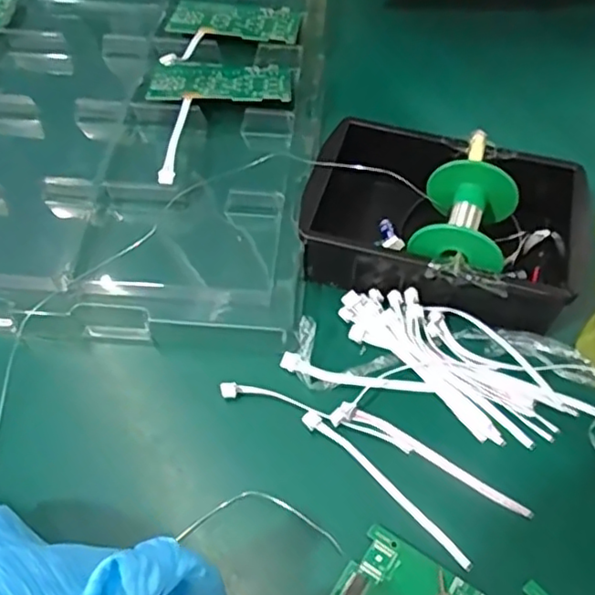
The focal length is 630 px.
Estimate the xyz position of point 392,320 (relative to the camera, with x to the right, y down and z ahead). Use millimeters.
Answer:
(70, 17, 460)

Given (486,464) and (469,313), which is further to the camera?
(469,313)

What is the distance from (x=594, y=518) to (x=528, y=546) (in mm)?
48

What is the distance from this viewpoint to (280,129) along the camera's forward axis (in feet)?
1.918

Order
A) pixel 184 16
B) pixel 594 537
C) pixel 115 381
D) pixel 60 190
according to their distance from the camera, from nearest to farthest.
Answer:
pixel 594 537 < pixel 115 381 < pixel 60 190 < pixel 184 16

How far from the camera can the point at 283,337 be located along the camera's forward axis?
17.73 inches

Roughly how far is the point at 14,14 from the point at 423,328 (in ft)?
1.853

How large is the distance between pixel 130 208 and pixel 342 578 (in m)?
0.351

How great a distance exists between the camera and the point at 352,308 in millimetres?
465

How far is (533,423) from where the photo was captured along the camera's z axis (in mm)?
427

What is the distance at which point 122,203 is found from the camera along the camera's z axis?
1.805ft

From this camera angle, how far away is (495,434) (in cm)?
42.1

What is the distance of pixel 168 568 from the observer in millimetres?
273

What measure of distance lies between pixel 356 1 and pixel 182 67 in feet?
0.717

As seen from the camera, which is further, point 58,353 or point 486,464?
point 58,353

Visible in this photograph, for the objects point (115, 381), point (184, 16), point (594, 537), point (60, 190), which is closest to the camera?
point (594, 537)

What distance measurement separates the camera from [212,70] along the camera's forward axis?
24.92 inches

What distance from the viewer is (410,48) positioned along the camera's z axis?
681 millimetres

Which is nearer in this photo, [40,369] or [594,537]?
[594,537]

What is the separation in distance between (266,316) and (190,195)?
0.136 metres

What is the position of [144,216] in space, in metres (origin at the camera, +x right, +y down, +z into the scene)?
(-0.134, -0.071, 0.555)

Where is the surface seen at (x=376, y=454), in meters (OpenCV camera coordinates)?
(0.052, 0.105, 0.415)

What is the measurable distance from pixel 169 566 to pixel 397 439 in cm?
19.3
